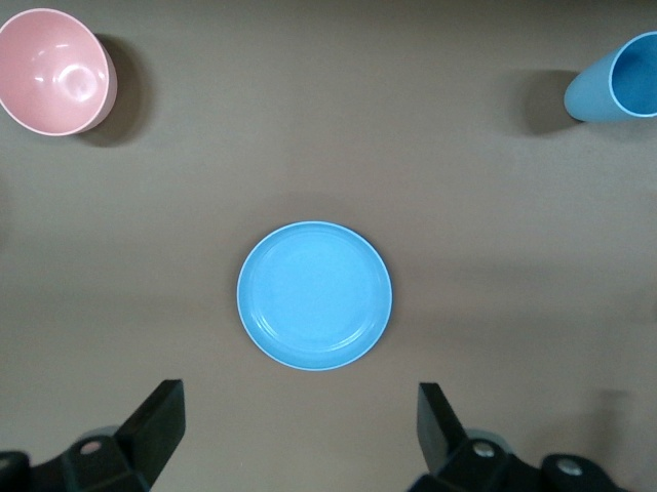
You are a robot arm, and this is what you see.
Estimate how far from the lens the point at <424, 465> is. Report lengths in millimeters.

Estimated at 565 millimeters.

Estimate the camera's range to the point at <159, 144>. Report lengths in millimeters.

The camera is 505 millimeters from the point at <159, 144>.

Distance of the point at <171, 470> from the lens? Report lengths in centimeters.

The depth is 58.1 centimeters.

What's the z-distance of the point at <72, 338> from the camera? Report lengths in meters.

0.552 meters.

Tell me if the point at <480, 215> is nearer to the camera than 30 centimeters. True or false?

False.

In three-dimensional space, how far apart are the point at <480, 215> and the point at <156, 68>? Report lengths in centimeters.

Estimated: 44.7 centimeters.

